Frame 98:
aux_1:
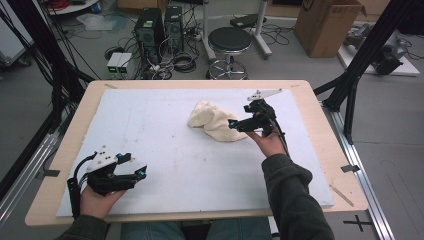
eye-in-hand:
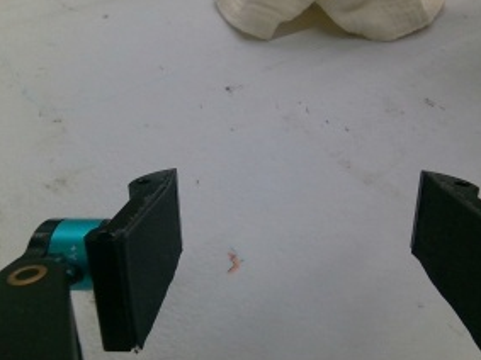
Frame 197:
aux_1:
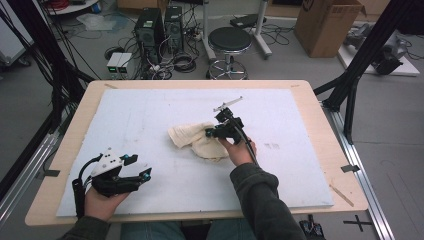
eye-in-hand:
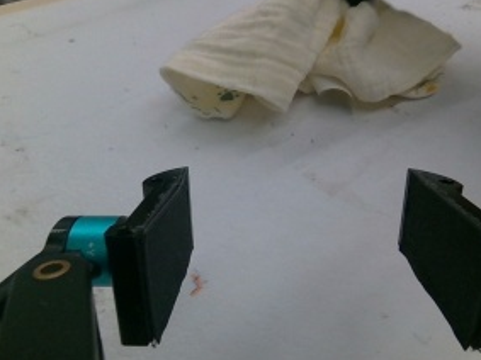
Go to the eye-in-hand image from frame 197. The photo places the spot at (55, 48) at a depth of 13.1 in.
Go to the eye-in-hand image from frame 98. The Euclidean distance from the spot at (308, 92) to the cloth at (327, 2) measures 3.9 in.
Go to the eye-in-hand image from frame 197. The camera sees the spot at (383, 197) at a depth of 8.3 in.
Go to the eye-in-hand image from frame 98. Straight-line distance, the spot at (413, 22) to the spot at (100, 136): 11.3 in.
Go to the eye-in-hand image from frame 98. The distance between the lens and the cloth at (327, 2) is 12.1 in.
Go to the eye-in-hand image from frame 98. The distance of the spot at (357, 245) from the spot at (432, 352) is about 2.2 in.
